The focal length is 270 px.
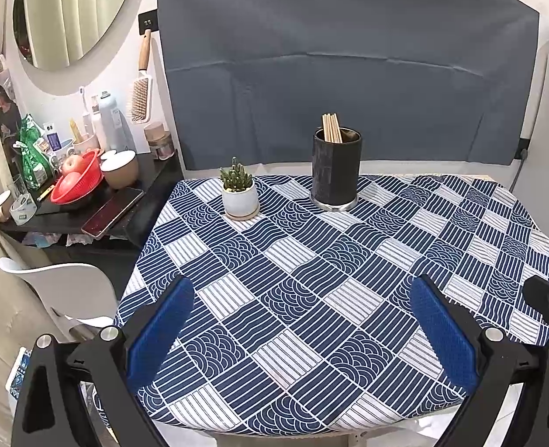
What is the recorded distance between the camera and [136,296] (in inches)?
17.32

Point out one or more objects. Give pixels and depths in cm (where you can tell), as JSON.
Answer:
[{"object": "blue patterned tablecloth", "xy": [345, 280], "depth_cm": 45.1}, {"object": "black cylindrical holder", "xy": [336, 171], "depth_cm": 54.5}, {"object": "cluttered black side shelf", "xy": [82, 201], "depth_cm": 54.0}, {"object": "small potted cactus", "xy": [239, 193], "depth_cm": 54.6}, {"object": "white chair", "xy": [60, 289]}]

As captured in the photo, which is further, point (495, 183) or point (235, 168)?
point (495, 183)

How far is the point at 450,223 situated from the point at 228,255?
1.637ft

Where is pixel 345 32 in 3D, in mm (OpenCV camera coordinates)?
(165, -465, 518)

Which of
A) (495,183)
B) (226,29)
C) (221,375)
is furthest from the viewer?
(495,183)

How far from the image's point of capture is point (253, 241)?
1.779 feet

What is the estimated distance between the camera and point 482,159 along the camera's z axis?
71.5 centimetres

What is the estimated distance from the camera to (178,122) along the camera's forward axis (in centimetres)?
69.4

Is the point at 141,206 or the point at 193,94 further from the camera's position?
the point at 193,94

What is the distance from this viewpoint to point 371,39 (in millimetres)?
521

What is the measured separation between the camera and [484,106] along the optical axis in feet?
1.939

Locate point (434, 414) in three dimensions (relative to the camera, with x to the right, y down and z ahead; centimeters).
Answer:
(21.2, 27.7, 25.5)

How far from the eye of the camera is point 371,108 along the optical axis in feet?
2.123

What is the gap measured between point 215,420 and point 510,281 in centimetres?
57.7

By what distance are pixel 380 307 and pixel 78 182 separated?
2.237ft

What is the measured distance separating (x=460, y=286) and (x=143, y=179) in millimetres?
758

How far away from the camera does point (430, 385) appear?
281mm
